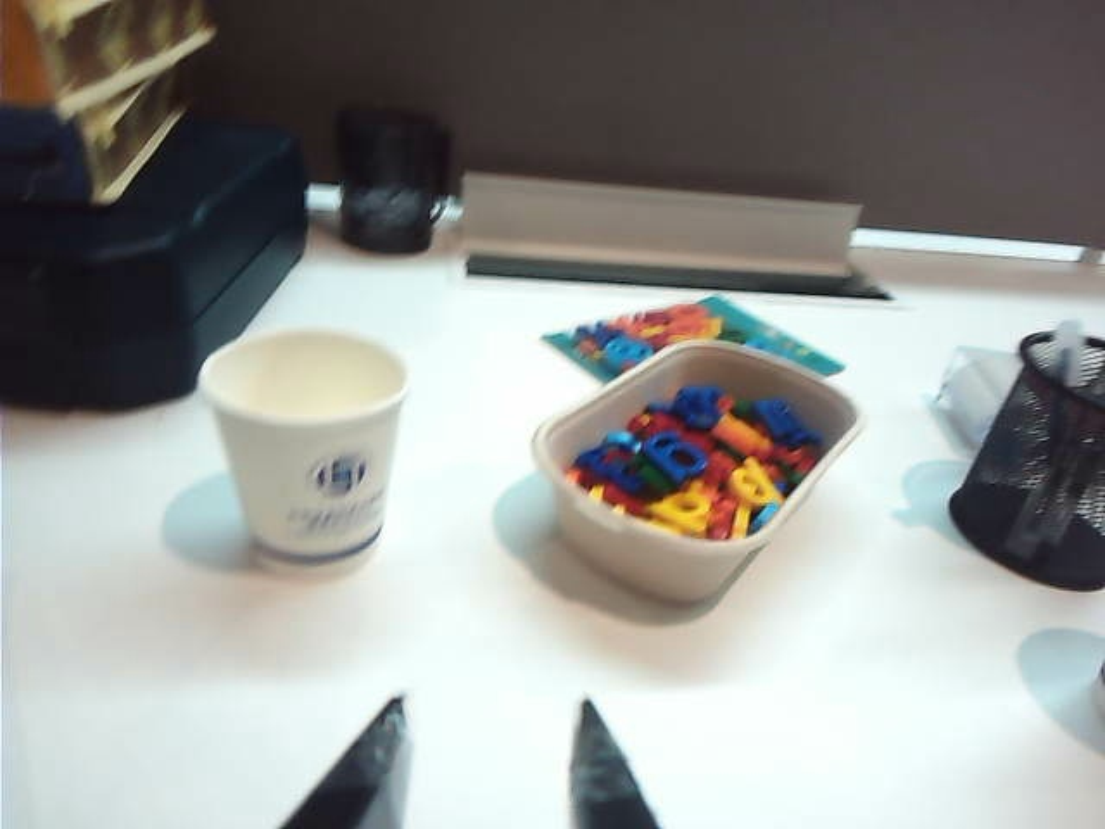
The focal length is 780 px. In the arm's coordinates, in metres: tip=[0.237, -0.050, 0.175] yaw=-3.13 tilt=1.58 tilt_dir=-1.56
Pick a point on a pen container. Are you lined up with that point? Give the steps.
Pen container: at (1038, 467)
Where the gripper would land if it went straight down: below the picture
Error right in the picture ≈ 0.239 m
Error up in the picture ≈ 0.253 m
Picture right, in the arm's axes = (cos(yaw), sin(yaw)) = (cos(-3.13), sin(-3.13)) = (-1.000, -0.012)
Picture up, in the arm's axes = (-sin(yaw), cos(yaw)) = (0.012, -1.000)
Move = error right * picture right + error up * picture up = 0.239 * (-1.000, -0.012) + 0.253 * (0.012, -1.000) = (-0.236, -0.256) m
Goal = tip + move = (0.237, -0.050) + (-0.236, -0.256) = (0.001, -0.306) m
Length of the move = sqrt((-0.236)^2 + (-0.256)^2) = 0.348 m
Lined up (within 0.02 m)? 0.348 >= 0.02, so no
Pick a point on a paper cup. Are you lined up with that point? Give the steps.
Paper cup: at (311, 441)
Where the gripper would land if it went straight down: below the picture
Error right in the picture ≈ -0.076 m
Error up in the picture ≈ 0.171 m
Picture right, in the arm's axes = (cos(yaw), sin(yaw)) = (cos(-3.13), sin(-3.13)) = (-1.000, -0.012)
Picture up, in the arm's axes = (-sin(yaw), cos(yaw)) = (0.012, -1.000)
Move = error right * picture right + error up * picture up = -0.076 * (-1.000, -0.012) + 0.171 * (0.012, -1.000) = (0.078, -0.170) m
Goal = tip + move = (0.237, -0.050) + (0.078, -0.170) = (0.315, -0.220) m
Length of the move = sqrt(0.078^2 + (-0.170)^2) = 0.187 m
Lined up (within 0.02 m)? 0.187 >= 0.02, so no
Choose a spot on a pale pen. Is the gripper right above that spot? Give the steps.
Pale pen: at (1067, 354)
Where the gripper would land if it went straight down: below the picture
Error right in the picture ≈ 0.236 m
Error up in the picture ≈ 0.261 m
Picture right, in the arm's axes = (cos(yaw), sin(yaw)) = (cos(-3.13), sin(-3.13)) = (-1.000, -0.012)
Picture up, in the arm's axes = (-sin(yaw), cos(yaw)) = (0.012, -1.000)
Move = error right * picture right + error up * picture up = 0.236 * (-1.000, -0.012) + 0.261 * (0.012, -1.000) = (-0.233, -0.264) m
Goal = tip + move = (0.237, -0.050) + (-0.233, -0.264) = (0.004, -0.314) m
Length of the move = sqrt((-0.233)^2 + (-0.264)^2) = 0.352 m
Lined up (within 0.02 m)? 0.352 >= 0.02, so no
